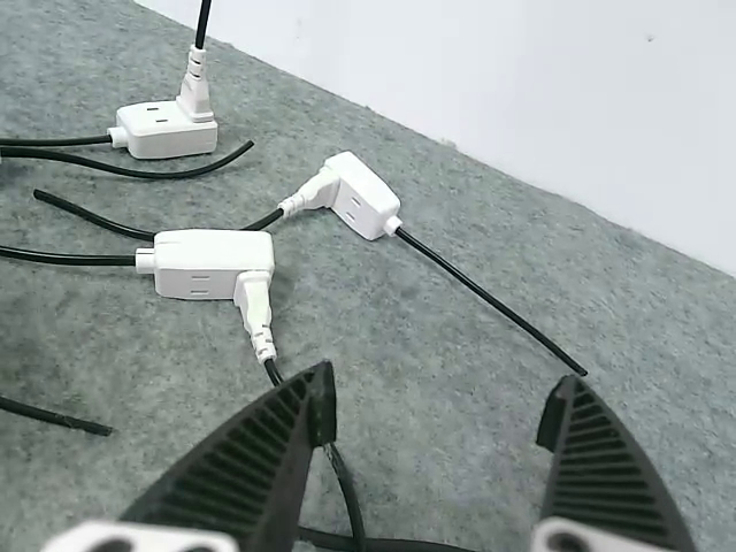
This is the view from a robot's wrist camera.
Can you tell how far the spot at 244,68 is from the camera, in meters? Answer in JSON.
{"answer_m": 0.394}
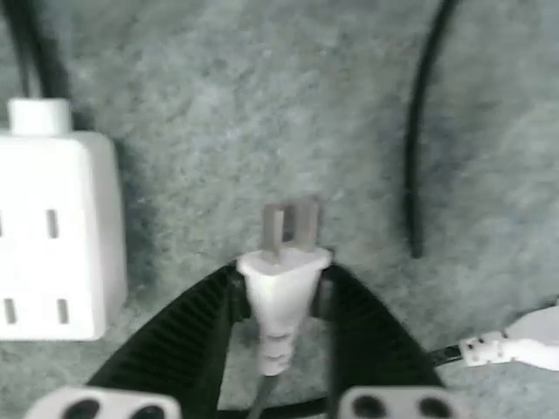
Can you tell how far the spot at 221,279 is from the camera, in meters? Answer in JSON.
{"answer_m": 0.115}
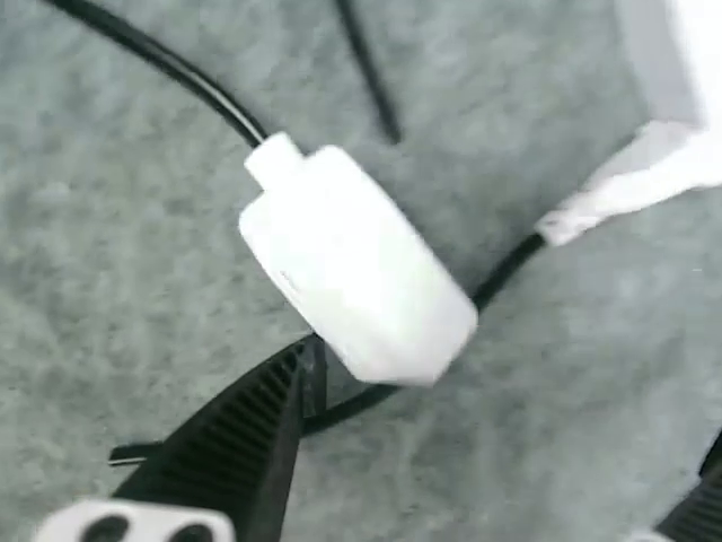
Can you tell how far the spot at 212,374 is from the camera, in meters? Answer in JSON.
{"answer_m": 0.128}
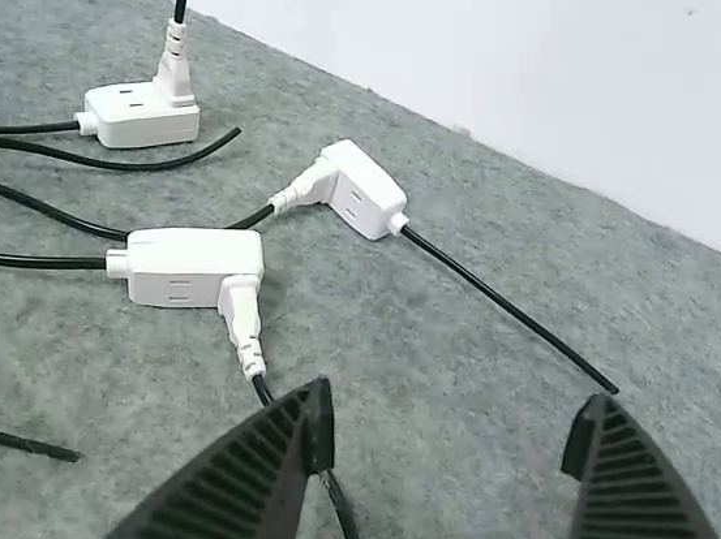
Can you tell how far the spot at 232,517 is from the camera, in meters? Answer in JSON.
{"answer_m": 0.090}
